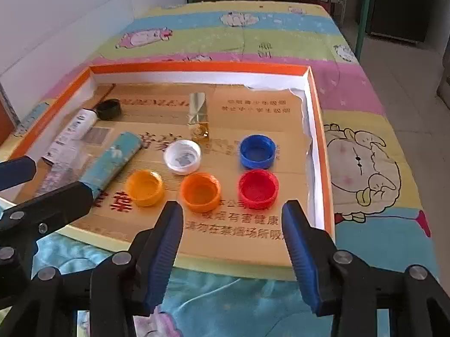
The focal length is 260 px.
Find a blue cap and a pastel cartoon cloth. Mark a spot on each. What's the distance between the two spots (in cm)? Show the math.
Blue cap: at (257, 150), depth ≈ 22.8 cm
Pastel cartoon cloth: at (221, 335), depth ≈ 12.6 cm
Difference in the image plane ≈ 11.2 cm
Depth difference = 22.8 - 12.6 = 10.2 cm
Distance = √(difference in the image plane² + depth difference²) = √(11.2² + 10.2²) = 15.1 cm
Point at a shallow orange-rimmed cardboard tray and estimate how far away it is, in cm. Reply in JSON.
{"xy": [252, 97], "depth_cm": 29.7}
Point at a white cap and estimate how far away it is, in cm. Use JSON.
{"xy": [183, 153], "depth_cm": 22.4}
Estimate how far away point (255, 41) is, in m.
0.428
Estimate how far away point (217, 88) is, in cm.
31.5
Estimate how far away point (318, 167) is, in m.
0.202
